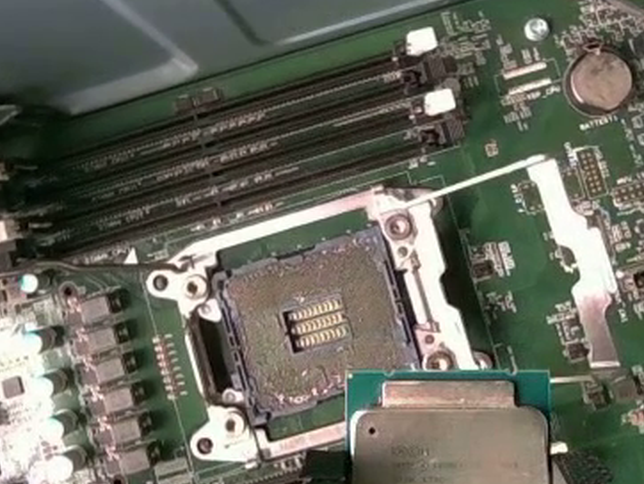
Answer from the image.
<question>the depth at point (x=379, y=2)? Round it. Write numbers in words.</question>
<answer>twenty-two centimetres</answer>
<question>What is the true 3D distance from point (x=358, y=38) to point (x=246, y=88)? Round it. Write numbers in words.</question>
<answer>four centimetres</answer>
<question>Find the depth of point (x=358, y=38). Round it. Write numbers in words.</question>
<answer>twenty-three centimetres</answer>
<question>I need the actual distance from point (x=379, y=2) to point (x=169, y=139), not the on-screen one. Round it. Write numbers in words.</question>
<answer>nine centimetres</answer>
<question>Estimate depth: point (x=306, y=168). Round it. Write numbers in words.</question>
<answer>twenty-four centimetres</answer>
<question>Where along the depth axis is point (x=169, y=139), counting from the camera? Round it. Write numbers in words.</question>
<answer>twenty-five centimetres</answer>
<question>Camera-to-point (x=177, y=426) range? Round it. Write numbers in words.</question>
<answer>twenty-five centimetres</answer>
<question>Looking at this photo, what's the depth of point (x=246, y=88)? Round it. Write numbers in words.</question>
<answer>twenty-four centimetres</answer>
